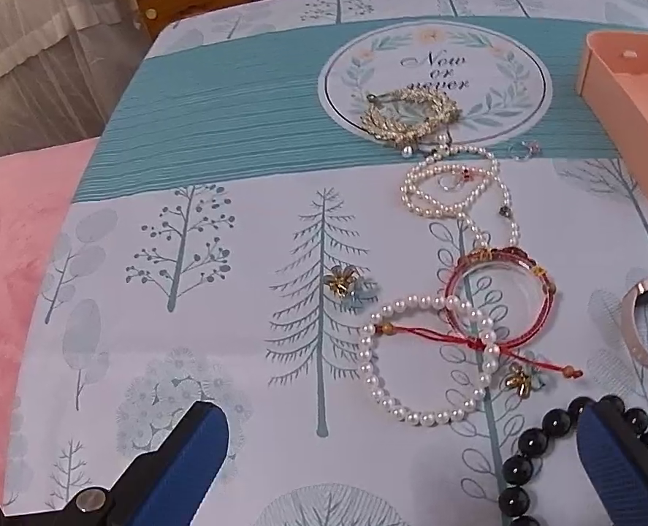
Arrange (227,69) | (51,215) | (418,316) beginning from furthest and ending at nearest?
1. (51,215)
2. (227,69)
3. (418,316)

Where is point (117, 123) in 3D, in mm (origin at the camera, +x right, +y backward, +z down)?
(-222, -422, -144)

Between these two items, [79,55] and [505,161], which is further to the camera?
[79,55]

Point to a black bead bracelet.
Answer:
[513,500]

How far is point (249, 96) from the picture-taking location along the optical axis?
0.393 m

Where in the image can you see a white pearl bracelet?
(370,368)

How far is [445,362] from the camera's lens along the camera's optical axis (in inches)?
8.94

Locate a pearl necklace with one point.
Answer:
(415, 193)

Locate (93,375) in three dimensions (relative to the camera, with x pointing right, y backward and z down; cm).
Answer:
(-15.7, -26.6, 7.2)

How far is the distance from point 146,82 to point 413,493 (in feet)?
1.571

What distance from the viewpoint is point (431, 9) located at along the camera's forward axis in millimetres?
436

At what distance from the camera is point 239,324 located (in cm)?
26.5

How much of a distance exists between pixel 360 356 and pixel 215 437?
0.135 metres

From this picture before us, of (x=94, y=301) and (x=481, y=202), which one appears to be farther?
(x=94, y=301)

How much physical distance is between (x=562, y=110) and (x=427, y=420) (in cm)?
27.2

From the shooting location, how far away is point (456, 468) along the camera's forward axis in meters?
0.196

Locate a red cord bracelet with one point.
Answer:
[546, 295]

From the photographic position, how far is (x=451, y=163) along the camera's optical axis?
0.302m

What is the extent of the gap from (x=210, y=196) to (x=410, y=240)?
15.5cm

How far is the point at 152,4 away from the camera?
100.7cm

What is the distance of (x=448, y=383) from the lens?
221mm
